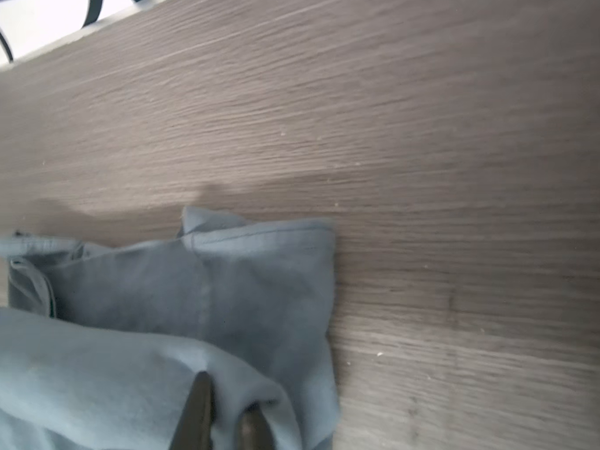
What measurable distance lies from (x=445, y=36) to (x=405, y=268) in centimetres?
10.4

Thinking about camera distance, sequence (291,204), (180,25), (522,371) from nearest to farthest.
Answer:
(522,371) → (291,204) → (180,25)

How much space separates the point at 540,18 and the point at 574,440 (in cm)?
15.3

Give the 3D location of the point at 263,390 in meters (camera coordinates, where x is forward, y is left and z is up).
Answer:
(0.084, 0.011, -0.044)

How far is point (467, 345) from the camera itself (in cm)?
13.8

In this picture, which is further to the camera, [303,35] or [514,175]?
[303,35]

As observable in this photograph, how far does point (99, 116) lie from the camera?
0.219 meters

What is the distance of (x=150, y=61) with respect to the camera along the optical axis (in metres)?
0.210

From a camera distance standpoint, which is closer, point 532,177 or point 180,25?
point 532,177

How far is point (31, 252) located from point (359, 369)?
0.774 ft

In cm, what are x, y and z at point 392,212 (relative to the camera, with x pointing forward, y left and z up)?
(15.2, -4.1, 0.6)

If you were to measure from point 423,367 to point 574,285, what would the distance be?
0.196 feet

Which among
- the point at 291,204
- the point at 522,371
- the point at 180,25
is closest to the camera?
the point at 522,371

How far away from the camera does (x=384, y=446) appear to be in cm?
14.1

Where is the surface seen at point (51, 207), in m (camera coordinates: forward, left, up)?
(0.224, 0.220, 0.015)

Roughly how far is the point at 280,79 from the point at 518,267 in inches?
5.59

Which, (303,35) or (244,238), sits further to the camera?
(303,35)

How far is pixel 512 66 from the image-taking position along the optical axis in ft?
0.488

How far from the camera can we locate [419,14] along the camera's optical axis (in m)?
0.161

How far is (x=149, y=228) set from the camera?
19.0 cm

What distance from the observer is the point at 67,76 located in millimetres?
238

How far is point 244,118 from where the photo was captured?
0.593 feet

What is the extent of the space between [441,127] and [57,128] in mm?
300
